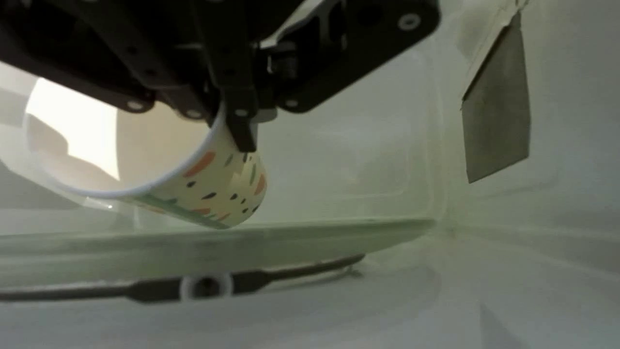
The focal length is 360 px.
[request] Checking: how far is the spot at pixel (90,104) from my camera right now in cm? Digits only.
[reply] 18.2
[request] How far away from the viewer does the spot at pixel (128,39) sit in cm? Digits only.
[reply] 8.0
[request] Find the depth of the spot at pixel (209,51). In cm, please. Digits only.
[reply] 8.6
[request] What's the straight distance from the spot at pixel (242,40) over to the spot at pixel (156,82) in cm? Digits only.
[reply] 3.2
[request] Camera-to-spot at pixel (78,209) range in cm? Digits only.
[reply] 28.9
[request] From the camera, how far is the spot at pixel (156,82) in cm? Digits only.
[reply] 9.8
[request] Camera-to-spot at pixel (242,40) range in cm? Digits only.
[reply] 8.1
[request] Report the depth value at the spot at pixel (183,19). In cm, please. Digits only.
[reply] 8.4
